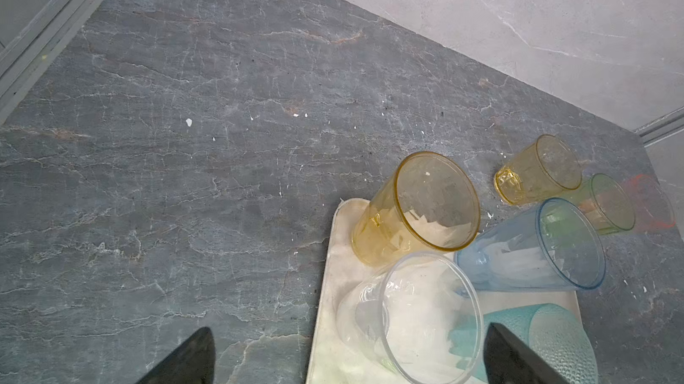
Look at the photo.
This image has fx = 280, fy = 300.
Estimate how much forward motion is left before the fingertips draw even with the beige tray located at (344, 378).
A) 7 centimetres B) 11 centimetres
B)
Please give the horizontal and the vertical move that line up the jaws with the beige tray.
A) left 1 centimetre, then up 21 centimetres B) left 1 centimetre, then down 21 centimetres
B)
